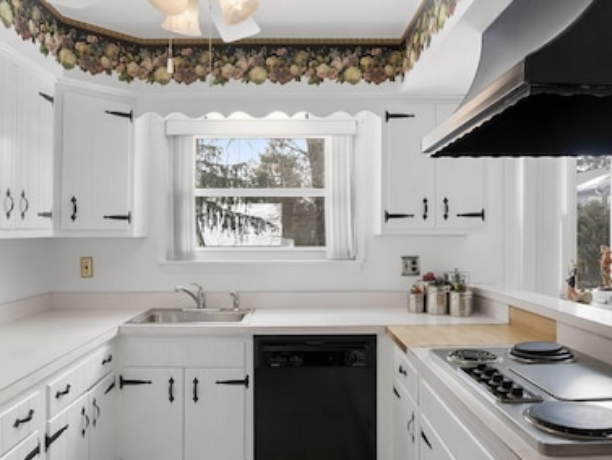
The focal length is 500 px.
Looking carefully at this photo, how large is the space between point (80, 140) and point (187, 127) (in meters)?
0.70

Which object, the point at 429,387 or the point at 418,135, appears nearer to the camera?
the point at 429,387

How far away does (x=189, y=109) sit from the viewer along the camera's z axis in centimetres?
308

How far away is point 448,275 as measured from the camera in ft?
10.5

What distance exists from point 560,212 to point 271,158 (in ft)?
6.15

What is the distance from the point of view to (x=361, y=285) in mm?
3254

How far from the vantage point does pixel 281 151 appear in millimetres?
3389

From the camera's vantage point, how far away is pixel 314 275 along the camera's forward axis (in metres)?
3.23

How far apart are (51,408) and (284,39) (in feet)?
7.79

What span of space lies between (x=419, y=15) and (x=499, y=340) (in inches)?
67.5

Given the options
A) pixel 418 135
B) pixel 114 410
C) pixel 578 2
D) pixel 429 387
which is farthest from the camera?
pixel 418 135

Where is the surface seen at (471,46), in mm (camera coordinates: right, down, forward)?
(747, -837, 2345)

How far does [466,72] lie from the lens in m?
2.70

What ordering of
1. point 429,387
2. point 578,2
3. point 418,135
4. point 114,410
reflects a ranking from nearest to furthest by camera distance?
1. point 578,2
2. point 429,387
3. point 114,410
4. point 418,135

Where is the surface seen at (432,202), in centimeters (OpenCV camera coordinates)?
(74, -16, 303)

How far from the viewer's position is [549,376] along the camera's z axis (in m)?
1.65

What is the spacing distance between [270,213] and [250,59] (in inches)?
39.3

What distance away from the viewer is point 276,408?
2.51 m

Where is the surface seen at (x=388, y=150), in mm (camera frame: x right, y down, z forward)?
(482, -472, 3007)

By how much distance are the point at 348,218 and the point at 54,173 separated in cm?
180

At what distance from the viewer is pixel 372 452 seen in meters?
2.55

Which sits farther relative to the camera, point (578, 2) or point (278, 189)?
point (278, 189)

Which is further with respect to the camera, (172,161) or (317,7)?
(172,161)
